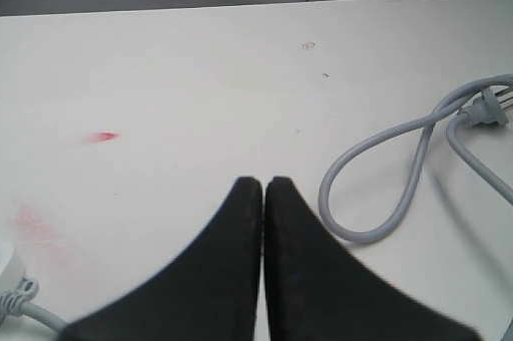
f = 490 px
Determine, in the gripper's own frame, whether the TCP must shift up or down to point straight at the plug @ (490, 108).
down

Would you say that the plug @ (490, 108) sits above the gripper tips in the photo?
yes

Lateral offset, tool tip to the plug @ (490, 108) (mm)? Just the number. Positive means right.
+190

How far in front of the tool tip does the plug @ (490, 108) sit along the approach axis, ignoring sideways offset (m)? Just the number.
0.269

